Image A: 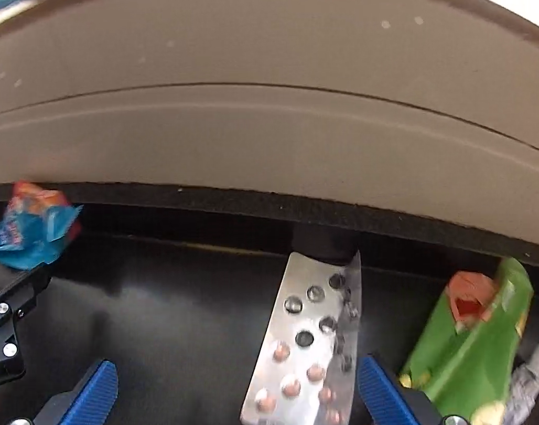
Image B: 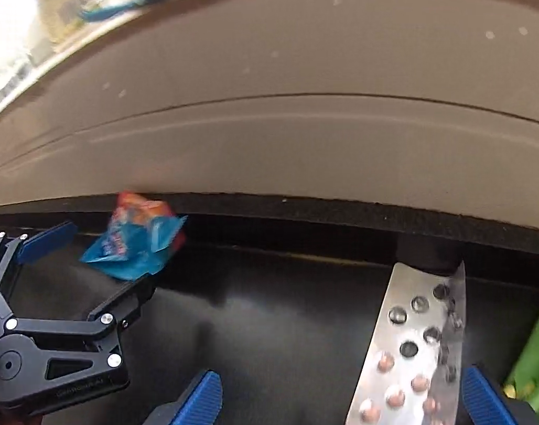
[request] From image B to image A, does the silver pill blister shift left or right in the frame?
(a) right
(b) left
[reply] b
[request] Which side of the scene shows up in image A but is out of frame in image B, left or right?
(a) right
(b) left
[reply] a
